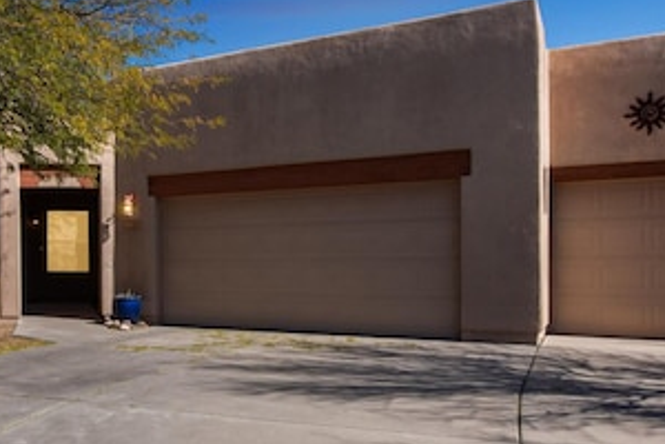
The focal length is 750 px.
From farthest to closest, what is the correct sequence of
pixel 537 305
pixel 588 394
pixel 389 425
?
1. pixel 537 305
2. pixel 588 394
3. pixel 389 425

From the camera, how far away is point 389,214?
13757 mm

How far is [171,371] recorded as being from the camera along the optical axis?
29.4ft

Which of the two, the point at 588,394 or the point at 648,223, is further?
the point at 648,223

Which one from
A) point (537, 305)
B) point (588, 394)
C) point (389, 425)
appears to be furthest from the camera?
point (537, 305)

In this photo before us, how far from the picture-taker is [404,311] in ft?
44.4

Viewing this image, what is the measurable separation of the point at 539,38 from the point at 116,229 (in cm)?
870

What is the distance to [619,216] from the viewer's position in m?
14.0

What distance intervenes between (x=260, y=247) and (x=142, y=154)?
3.17m

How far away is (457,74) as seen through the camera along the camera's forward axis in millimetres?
13278

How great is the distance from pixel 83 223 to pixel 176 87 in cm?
723

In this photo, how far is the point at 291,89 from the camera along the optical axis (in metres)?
14.3

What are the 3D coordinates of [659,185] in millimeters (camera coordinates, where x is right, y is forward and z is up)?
(5432, 13774, 563)

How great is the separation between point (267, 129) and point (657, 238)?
23.1 ft

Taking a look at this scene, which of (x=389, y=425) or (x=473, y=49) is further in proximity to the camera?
(x=473, y=49)

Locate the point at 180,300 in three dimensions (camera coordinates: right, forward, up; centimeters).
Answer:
(-313, 1504, -162)

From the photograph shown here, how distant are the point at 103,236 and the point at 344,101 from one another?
5661 millimetres

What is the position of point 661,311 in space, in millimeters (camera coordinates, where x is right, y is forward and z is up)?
(5509, 13671, -1578)

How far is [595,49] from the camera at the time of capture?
14231mm

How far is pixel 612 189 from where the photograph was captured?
14019 millimetres

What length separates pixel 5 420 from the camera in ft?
20.1

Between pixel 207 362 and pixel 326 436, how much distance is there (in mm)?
4066
